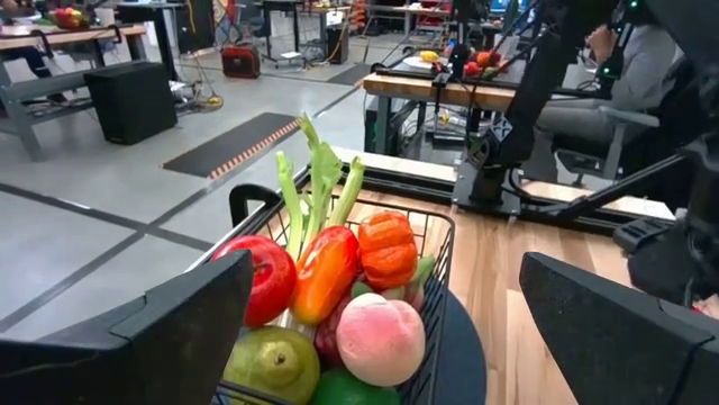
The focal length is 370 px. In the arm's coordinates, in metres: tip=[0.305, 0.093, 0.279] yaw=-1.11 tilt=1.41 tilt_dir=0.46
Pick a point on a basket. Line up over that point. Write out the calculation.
Basket: pixel (371, 304)
Going straight down, the gripper lands: below the picture
Error right in the picture ≈ 0.001 m
Error up in the picture ≈ 0.140 m
Picture right, in the arm's axes = (cos(yaw), sin(yaw)) = (cos(-1.11), sin(-1.11)) = (0.445, -0.896)
Picture up, in the arm's axes = (-sin(yaw), cos(yaw)) = (0.896, 0.445)
Move = error right × picture right + error up × picture up = 0.001 × (0.445, -0.896) + 0.140 × (0.896, 0.445) = (0.126, 0.061) m
Target = tip + move = (0.305, 0.093) + (0.126, 0.061) = (0.431, 0.154) m
Length of the move = √(0.126² + 0.061²) = 0.140 m
Lined up before the move (within 0.02 m)? 0.140 ≥ 0.02, so no
